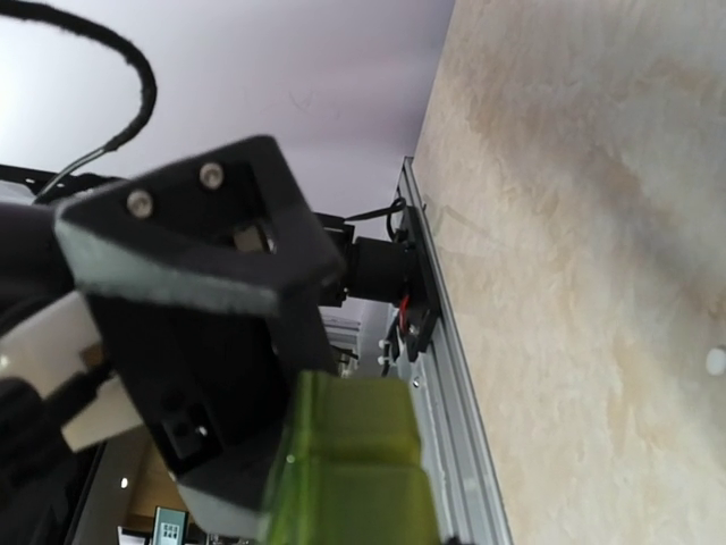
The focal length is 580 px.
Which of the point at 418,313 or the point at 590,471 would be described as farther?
the point at 418,313

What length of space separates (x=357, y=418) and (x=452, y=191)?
0.43 metres

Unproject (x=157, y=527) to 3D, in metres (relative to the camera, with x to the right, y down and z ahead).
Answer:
(-1.250, 1.585, 3.331)

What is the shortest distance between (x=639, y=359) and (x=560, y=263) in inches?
3.47

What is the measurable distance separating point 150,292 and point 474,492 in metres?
0.29

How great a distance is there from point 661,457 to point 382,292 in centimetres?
38.9

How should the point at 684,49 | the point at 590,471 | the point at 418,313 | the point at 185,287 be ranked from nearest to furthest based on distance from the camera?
the point at 185,287 < the point at 684,49 < the point at 590,471 < the point at 418,313

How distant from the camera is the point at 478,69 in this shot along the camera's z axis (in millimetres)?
484

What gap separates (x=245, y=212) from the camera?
0.513ft

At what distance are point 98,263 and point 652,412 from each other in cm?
19.3

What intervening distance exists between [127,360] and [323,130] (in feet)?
2.01

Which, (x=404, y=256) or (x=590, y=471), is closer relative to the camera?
(x=590, y=471)

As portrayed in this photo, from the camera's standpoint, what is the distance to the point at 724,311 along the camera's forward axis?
0.17 m

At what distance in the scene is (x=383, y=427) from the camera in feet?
0.35

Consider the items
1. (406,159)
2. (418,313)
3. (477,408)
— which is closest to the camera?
(477,408)

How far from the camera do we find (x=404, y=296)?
56.2 centimetres

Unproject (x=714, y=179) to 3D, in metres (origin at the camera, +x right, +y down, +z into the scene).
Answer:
(0.125, -0.033, 0.183)

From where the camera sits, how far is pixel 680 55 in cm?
20.8

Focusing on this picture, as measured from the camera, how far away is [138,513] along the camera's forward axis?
5263mm

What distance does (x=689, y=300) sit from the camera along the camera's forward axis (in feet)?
0.62

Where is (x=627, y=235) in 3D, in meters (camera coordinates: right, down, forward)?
(0.116, -0.016, 0.234)

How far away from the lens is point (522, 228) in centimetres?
34.8

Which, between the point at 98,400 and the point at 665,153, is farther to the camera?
the point at 665,153
